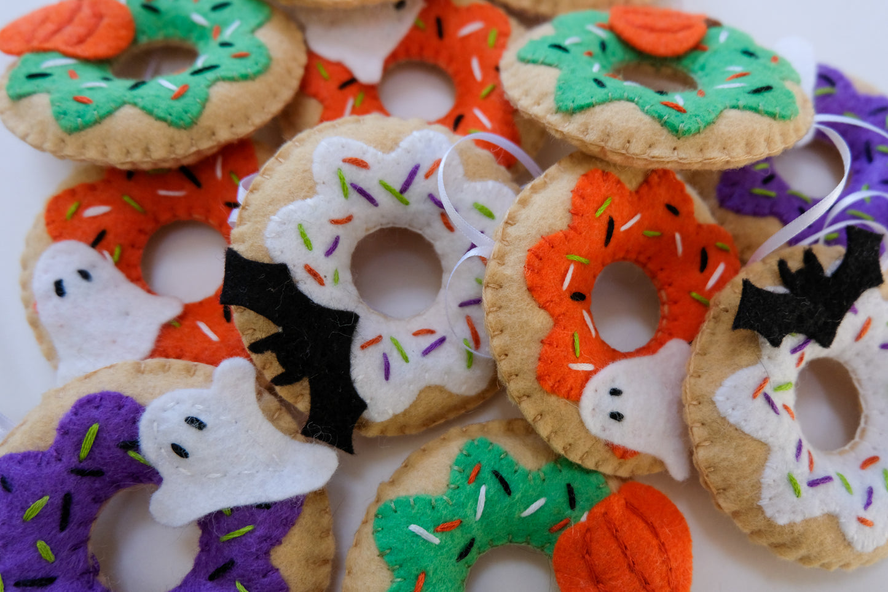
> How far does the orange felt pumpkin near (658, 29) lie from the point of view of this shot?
About 19.0 centimeters.
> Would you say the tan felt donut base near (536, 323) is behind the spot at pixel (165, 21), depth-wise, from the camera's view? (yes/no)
No.
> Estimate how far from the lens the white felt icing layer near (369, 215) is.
About 18.3 centimeters.
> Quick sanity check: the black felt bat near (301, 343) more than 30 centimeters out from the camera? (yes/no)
No.
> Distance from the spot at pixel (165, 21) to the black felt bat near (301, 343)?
About 10.6 centimeters.
